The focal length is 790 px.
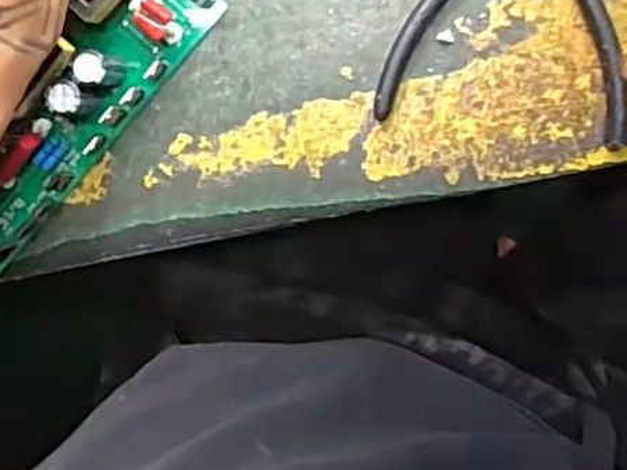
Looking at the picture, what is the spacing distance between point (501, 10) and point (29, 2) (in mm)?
214

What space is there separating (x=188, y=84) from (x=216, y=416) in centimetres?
16.1

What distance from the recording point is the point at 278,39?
0.384 meters

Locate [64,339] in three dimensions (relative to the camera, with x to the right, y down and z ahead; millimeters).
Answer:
(-327, 136, 1040)

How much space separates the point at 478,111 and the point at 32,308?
2.610 feet

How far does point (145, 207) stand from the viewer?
1.322ft

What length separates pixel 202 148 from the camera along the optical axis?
1.297ft

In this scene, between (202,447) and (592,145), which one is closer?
(202,447)

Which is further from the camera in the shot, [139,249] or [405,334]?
[405,334]

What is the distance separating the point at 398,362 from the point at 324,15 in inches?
7.23

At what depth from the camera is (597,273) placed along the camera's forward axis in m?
0.570

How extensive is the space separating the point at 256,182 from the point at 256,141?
0.069 feet

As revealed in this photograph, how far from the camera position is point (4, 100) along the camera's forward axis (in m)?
0.325

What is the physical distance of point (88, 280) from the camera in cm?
104.1

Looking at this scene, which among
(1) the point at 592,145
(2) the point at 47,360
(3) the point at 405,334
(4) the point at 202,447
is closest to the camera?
(4) the point at 202,447

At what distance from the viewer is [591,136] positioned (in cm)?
37.8

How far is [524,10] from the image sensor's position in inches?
14.66

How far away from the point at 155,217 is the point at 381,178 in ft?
0.383

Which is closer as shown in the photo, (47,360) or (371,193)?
(371,193)

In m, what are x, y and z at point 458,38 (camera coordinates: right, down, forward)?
(0.069, -0.094, 0.377)

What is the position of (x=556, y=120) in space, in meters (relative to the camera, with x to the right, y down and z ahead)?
(0.115, -0.055, 0.379)

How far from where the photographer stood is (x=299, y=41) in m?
0.384

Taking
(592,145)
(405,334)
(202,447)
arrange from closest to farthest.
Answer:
1. (202,447)
2. (592,145)
3. (405,334)
